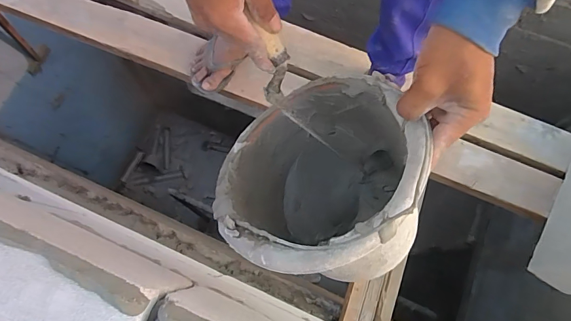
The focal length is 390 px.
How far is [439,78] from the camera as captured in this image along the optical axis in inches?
12.87

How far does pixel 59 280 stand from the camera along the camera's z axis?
35.0 centimetres

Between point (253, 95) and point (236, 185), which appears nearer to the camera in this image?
point (236, 185)

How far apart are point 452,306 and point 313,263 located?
2423 millimetres

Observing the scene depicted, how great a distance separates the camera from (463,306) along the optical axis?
2.30m

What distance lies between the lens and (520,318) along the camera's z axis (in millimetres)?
1757

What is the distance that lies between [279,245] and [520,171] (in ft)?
2.69

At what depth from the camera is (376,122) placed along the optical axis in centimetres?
47.1

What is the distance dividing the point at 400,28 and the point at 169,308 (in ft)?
2.13

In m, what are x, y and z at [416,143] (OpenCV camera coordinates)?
(0.120, -0.015, 0.354)

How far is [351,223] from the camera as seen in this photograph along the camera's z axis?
53.6cm

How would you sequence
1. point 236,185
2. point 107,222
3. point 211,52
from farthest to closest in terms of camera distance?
point 211,52, point 107,222, point 236,185

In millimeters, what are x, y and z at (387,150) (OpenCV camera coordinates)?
(125, -12, 475)

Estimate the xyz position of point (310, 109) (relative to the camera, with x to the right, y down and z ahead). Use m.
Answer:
(0.033, -0.069, 0.521)

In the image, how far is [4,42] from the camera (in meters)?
2.28

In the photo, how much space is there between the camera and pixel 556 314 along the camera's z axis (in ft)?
5.32

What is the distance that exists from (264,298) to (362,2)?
1341 mm

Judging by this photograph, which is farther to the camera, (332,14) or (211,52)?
(332,14)

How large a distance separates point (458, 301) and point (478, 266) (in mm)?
344

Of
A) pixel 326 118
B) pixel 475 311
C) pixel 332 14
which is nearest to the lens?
pixel 326 118

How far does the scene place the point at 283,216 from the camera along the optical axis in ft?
1.71

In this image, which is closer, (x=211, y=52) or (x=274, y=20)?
(x=274, y=20)

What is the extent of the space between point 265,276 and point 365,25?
1186 mm
